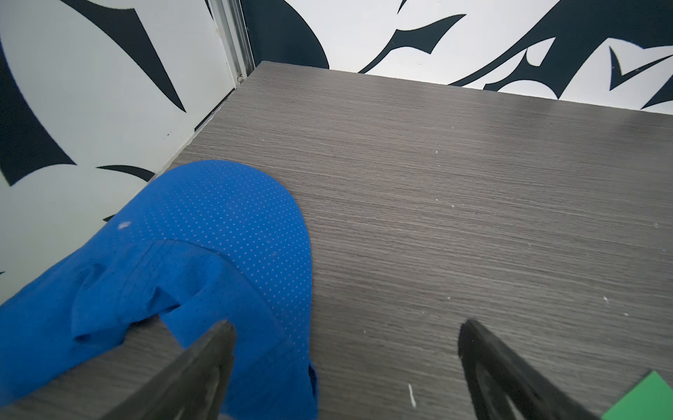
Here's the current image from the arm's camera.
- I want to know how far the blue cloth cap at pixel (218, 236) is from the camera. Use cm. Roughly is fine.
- 15 cm
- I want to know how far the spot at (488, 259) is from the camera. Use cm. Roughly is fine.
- 19 cm
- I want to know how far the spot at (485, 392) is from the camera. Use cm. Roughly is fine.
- 8 cm
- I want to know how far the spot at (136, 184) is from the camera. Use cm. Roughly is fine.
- 28 cm
